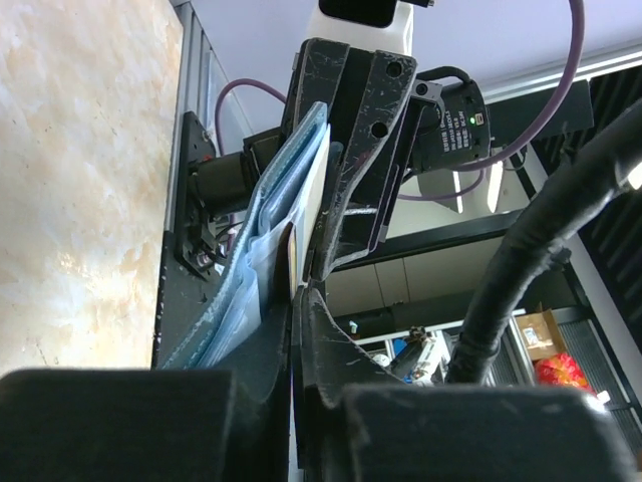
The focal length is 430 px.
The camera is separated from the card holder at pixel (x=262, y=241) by 11.2 cm.
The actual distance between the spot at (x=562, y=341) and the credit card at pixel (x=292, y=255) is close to 444.0 cm.
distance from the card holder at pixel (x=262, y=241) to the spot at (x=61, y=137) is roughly 23.2 cm
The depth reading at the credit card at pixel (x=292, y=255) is 12.7 cm.
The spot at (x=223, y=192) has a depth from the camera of 44.2 cm.
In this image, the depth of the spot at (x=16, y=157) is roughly 23.1 cm.
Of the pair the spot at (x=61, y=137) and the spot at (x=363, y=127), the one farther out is the spot at (x=61, y=137).
